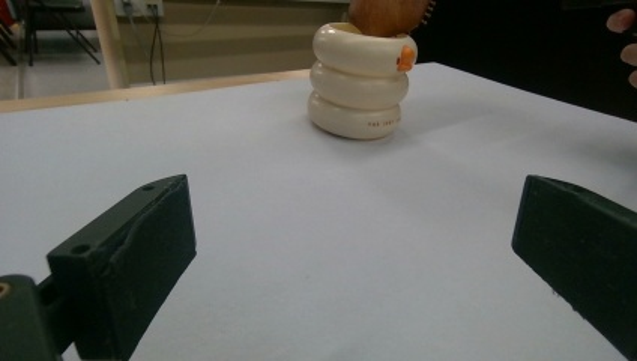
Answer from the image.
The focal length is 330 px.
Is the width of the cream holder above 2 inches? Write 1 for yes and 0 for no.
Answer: 1
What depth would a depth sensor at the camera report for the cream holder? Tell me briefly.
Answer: Depth: 12.0 inches.
